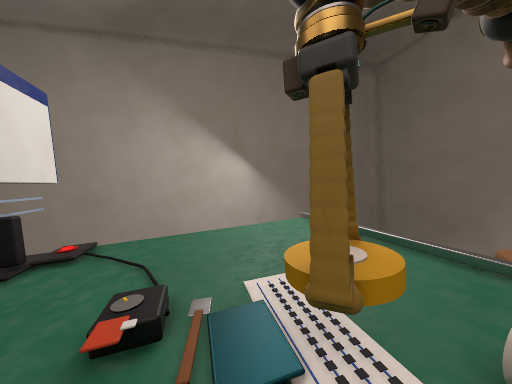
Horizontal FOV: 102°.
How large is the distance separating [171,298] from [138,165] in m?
2.04

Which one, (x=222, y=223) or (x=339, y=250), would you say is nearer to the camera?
(x=339, y=250)

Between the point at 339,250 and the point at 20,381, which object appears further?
the point at 20,381

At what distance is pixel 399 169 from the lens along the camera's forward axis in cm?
286.0

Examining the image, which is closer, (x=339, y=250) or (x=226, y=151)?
(x=339, y=250)

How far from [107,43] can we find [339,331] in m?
2.90

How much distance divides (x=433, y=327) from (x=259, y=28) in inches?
103.02

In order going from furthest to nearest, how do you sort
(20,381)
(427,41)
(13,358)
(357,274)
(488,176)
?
(427,41) → (488,176) → (13,358) → (20,381) → (357,274)

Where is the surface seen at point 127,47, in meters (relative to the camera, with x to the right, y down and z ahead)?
(-1.300, -1.462, 2.121)

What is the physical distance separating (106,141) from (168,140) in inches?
22.69

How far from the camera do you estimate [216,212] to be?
8.020ft

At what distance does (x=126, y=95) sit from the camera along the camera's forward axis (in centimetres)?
213.2

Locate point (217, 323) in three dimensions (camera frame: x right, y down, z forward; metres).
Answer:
(-0.071, 0.241, 0.384)

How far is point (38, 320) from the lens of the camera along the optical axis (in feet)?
1.47

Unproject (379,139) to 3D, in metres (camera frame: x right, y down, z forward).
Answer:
(1.836, -0.780, 3.115)

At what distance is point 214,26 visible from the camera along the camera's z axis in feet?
6.78

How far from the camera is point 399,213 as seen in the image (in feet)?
9.56

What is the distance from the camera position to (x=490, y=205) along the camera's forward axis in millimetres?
2019

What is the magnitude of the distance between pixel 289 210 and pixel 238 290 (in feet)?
7.44

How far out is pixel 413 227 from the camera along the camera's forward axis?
9.008ft

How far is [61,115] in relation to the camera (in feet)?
6.49

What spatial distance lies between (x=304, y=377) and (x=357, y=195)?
311.8 cm

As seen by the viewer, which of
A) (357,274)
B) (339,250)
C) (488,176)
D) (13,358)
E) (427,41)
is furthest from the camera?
(427,41)
